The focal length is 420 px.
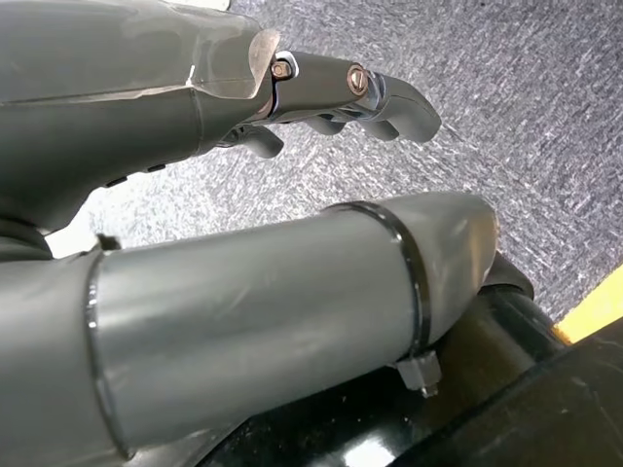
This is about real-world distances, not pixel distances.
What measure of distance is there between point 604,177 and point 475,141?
192 millimetres

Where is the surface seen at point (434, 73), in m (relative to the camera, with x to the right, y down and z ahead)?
(0.219, -0.285, 0.735)

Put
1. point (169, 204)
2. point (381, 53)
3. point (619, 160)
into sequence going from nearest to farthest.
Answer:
point (619, 160), point (381, 53), point (169, 204)

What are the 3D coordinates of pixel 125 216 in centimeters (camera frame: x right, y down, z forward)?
(-57.5, -5.3, 132.3)

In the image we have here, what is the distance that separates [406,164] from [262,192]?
355 mm

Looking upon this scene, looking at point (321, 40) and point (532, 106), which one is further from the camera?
point (321, 40)

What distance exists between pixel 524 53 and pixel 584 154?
19.9 cm

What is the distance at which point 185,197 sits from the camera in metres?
1.139

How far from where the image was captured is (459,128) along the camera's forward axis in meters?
0.681

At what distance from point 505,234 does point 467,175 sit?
0.378 feet

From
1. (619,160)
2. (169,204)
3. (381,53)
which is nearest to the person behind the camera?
(619,160)

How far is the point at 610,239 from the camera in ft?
1.680

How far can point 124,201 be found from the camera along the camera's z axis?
1350 mm

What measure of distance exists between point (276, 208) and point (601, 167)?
0.592 meters

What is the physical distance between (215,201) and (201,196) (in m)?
0.068

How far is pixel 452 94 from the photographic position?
704mm

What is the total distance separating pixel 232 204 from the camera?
3.305 feet

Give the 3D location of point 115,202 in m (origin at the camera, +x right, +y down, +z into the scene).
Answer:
(-0.635, -0.100, 1.389)

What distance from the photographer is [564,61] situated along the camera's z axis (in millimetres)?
599

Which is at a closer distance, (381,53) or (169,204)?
(381,53)

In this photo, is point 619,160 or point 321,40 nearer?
point 619,160

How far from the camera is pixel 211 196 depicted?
1.068 metres

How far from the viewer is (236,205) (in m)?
0.997
